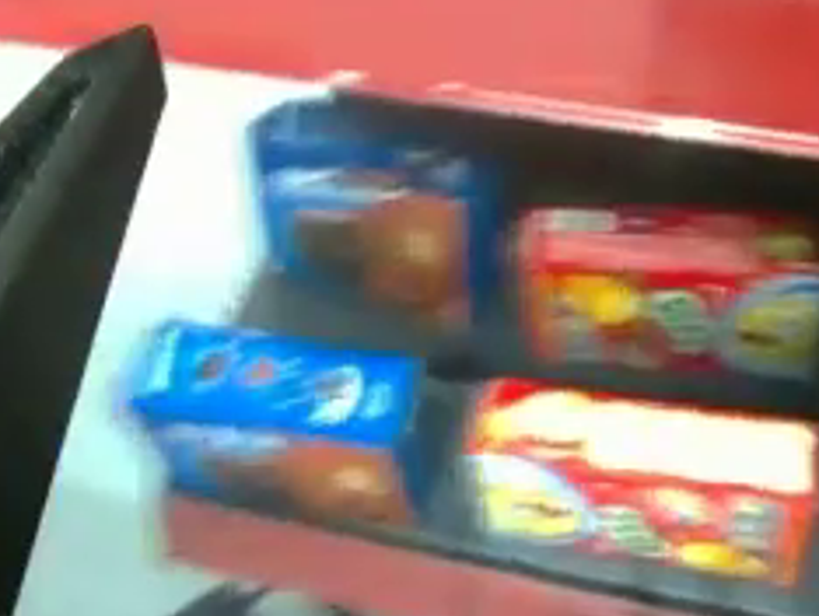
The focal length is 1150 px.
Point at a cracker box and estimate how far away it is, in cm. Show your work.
Location: (617, 477)
Opposite edges: (468, 455), (818, 506)
Apparent span = sqrt((818 - 468)^2 + (506 - 455)^2) = 354 px
Real span ≈ 16.3 cm
Depth = focal length * real span / apparent span = 1150 * 16.3 / 354 = 53.0 cm
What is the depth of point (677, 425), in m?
0.538
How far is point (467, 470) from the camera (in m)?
0.616
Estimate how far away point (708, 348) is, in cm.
63.6
